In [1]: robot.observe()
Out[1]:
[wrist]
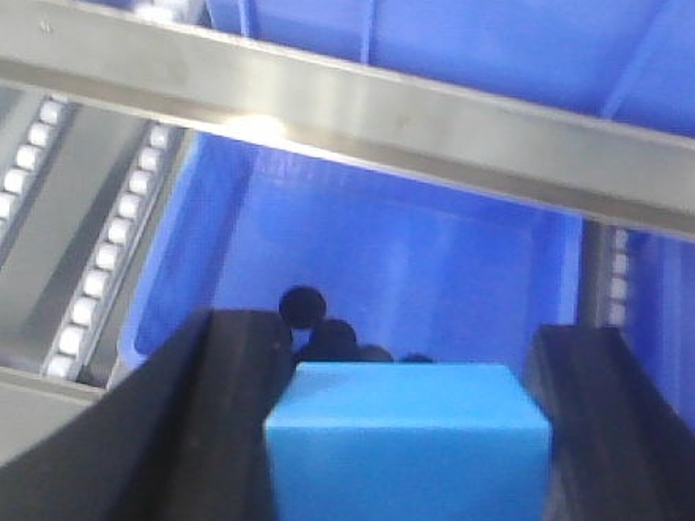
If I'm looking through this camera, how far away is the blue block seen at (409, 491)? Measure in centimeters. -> From where the picture was taken, the blue block seen at (409, 491) is about 9.6 cm away.
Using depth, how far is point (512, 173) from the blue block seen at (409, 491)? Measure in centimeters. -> Between point (512, 173) and the blue block seen at (409, 491), the distance is 39.3 cm.
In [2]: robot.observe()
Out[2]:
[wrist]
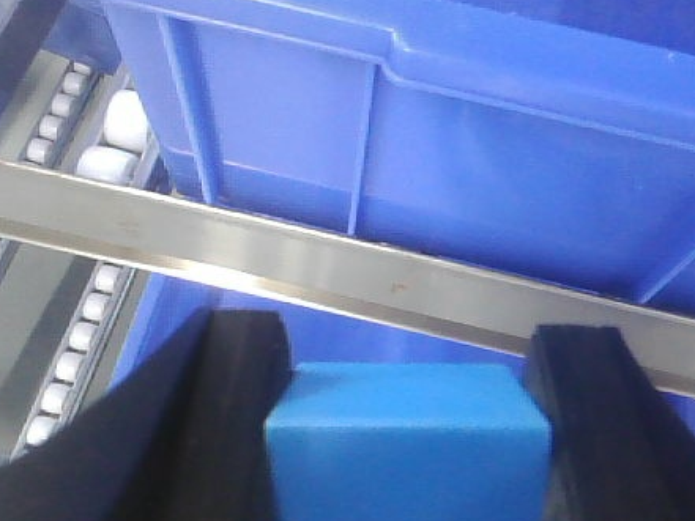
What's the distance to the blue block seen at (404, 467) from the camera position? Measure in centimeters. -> In this image, the depth of the blue block seen at (404, 467) is roughly 9.5 cm.
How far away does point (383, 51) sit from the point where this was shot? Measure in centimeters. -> From the look of it, point (383, 51) is 22.0 cm from the camera.
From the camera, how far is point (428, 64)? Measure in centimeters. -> The depth of point (428, 64) is 21.5 cm.
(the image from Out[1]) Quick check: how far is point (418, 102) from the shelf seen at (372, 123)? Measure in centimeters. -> Point (418, 102) and the shelf seen at (372, 123) sit about 3.7 cm from each other.
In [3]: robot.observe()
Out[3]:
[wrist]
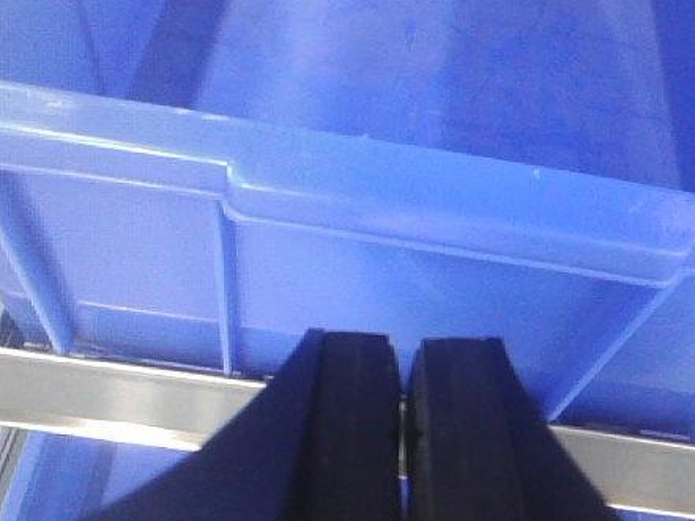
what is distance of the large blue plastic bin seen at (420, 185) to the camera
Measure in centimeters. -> The large blue plastic bin seen at (420, 185) has a depth from the camera of 19.4 cm.
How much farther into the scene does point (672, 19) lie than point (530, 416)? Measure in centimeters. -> The additional distance from the camera to point (672, 19), beyond point (530, 416), is 37.7 cm.
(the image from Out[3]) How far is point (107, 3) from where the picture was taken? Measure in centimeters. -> The depth of point (107, 3) is 36.4 cm.
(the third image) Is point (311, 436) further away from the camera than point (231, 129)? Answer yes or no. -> No
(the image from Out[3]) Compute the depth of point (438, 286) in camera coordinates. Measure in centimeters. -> The distance from the camera to point (438, 286) is 24.5 cm.
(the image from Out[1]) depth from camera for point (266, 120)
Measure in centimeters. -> Point (266, 120) is at a depth of 48.5 cm.
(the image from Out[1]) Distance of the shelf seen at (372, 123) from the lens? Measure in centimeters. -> The camera's distance to the shelf seen at (372, 123) comes out to 45.8 cm.
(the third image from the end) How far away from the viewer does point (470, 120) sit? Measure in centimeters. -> The estimated depth of point (470, 120) from the camera is 43.4 cm.
